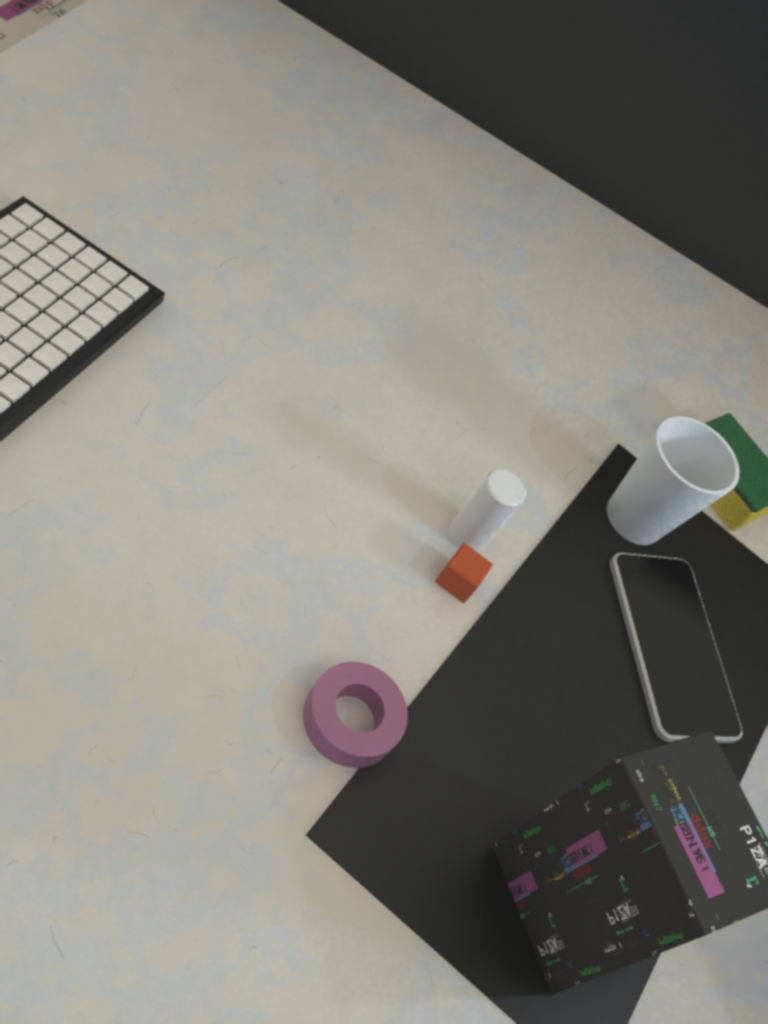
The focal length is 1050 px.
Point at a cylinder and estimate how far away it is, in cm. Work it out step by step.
Position in the image: (488, 509)
Edges: (471, 498), (503, 523)
Apparent span = √((503 - 471)² + (523 - 498)²) = 41 px
Actual span ≈ 2.9 cm
Distance = focal length × actual span / apparent span = 1050 × 2.9 / 41 = 74.3 cm
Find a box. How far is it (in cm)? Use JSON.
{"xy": [637, 861], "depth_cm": 52.8}
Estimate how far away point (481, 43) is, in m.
1.023
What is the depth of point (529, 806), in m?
0.670
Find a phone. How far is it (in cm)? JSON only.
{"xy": [674, 648], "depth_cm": 77.6}
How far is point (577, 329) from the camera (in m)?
0.958
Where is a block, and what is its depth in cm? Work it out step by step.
Position in the image: (464, 573)
Edges: (449, 592), (478, 553)
Apparent span = √((478 - 449)² + (592 - 553)²) = 49 px
Actual span ≈ 3.4 cm
Distance = focal length × actual span / apparent span = 1050 × 3.4 / 49 = 72.9 cm
